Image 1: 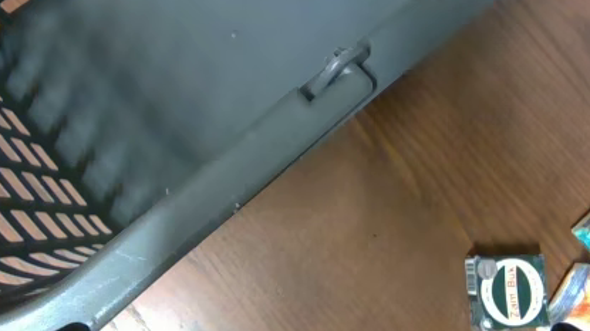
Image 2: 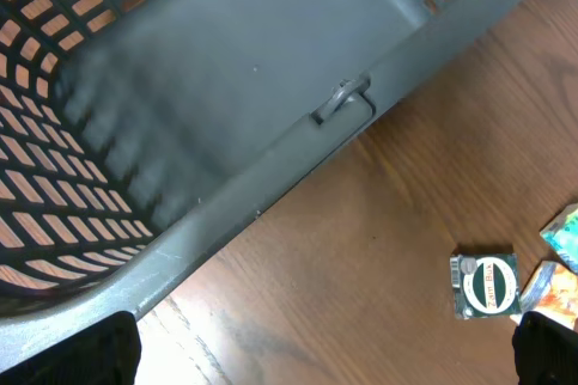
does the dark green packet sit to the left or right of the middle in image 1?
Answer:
Right.
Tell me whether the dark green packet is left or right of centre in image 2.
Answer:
Right.
